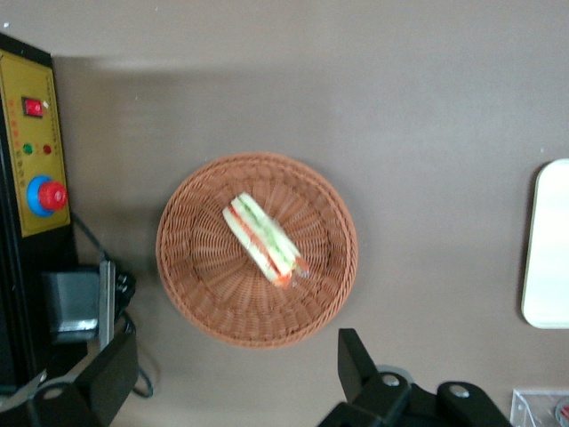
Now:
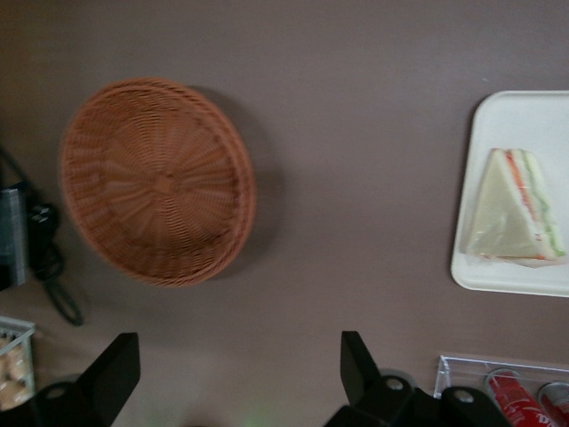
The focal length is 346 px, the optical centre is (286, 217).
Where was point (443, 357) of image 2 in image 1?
[516, 391]
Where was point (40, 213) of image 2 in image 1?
[122, 282]
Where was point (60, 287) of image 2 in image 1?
hidden
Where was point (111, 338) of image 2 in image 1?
[181, 409]
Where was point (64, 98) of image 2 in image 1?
[153, 168]
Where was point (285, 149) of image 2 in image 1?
[373, 211]
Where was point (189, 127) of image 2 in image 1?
[285, 194]
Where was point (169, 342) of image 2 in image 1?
[246, 406]
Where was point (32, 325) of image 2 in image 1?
hidden
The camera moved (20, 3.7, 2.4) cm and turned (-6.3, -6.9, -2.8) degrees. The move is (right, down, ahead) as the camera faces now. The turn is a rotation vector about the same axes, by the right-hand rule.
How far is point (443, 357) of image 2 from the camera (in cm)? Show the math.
Same point in image 1: (516, 391)
Lens distortion: small
Without the rotation = (516, 391) rotated by (6.3, 6.9, 2.8) degrees = (559, 371)
Shift in x = 559 − 443 = 116 px
Pixels from centre = 559 − 286 = 273 px
Depth = (focal length × move right − pixels from centre × move ahead) ÷ shift = (346 × 20 − 273 × 2.4) ÷ 116 = (6920 − 655.2) ÷ 116 = 6264.8 ÷ 116 = 54.0 cm
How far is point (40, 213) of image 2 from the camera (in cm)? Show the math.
Same point in image 1: (122, 282)
Lens distortion: small
Without the rotation = (122, 282) rotated by (6.3, 6.9, 2.8) degrees = (170, 235)
Shift in x = 170 − 40 = 130 px
Pixels from centre = 170 − 286 = -116 px
Depth = (focal length × move right − pixels from centre × move ahead) ÷ shift = (346 × 20 − (-116) × 2.4) ÷ 130 = (6920 − (-278.4)) ÷ 130 = 7198.4 ÷ 130 = 55.4 cm
